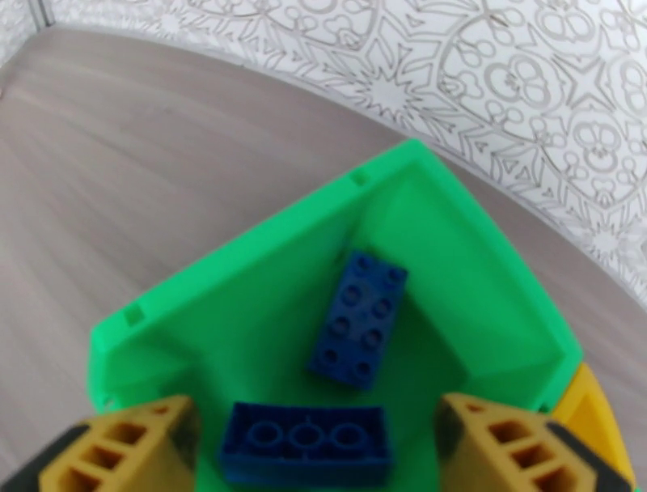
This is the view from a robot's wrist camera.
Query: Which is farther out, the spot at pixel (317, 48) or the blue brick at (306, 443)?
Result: the spot at pixel (317, 48)
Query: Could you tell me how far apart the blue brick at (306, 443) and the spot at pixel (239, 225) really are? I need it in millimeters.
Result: ~133 mm
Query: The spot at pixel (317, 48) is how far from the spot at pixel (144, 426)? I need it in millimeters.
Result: ~271 mm
